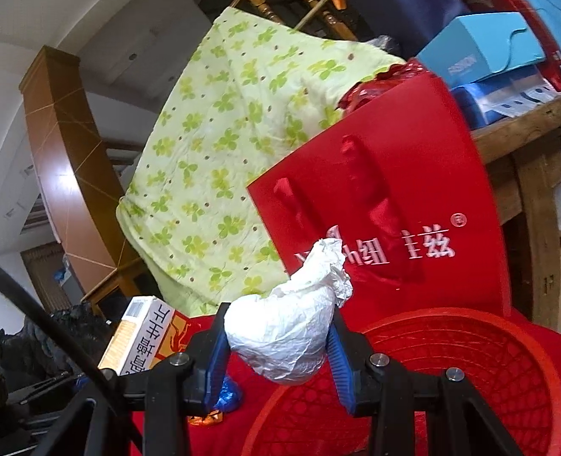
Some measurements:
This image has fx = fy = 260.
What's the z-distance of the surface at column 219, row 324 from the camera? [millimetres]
100 mm

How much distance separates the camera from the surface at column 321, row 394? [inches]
8.5 in

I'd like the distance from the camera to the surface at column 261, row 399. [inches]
15.5 in

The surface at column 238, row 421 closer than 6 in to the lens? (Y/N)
N

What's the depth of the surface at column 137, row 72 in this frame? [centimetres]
223.0 cm

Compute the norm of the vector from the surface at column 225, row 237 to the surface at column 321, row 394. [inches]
38.5 in

